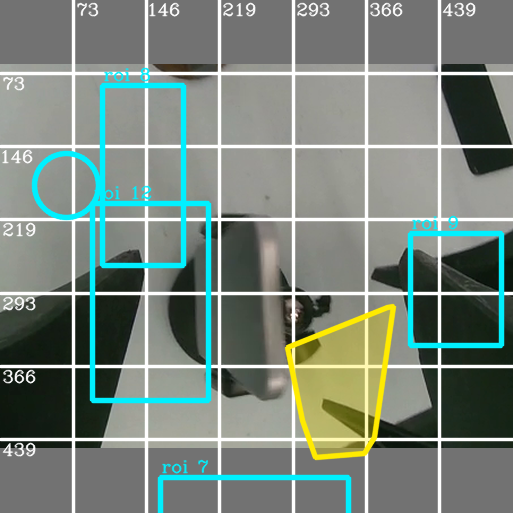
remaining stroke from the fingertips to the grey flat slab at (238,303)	8 mm
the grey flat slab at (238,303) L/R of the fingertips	left
